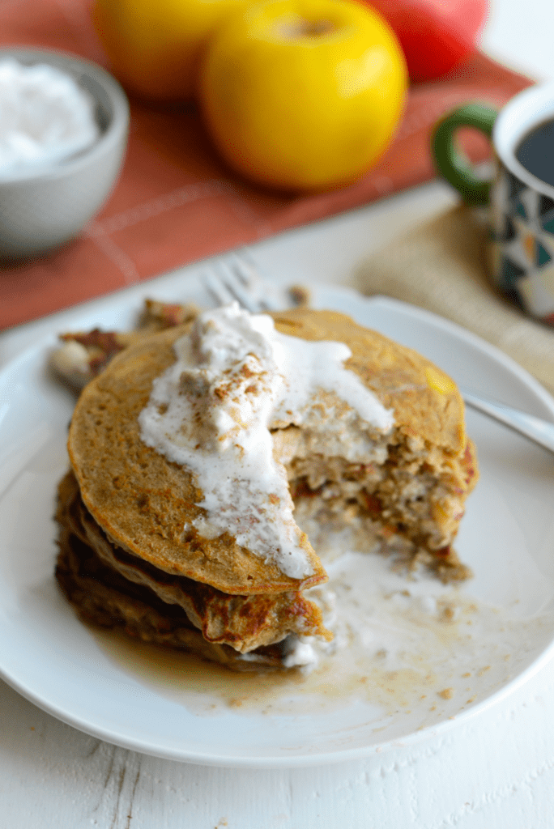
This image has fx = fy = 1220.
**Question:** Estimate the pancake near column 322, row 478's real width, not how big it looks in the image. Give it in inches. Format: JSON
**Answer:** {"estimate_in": 4.7}

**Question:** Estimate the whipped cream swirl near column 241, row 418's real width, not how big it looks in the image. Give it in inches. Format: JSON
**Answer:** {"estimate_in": 2.7}

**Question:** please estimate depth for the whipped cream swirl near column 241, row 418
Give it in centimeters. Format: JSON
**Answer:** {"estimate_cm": 33.2}

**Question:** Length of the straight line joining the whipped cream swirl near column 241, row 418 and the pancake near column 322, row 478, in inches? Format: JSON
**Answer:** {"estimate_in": 1.6}

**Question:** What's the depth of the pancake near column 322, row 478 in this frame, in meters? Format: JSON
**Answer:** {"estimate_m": 0.358}

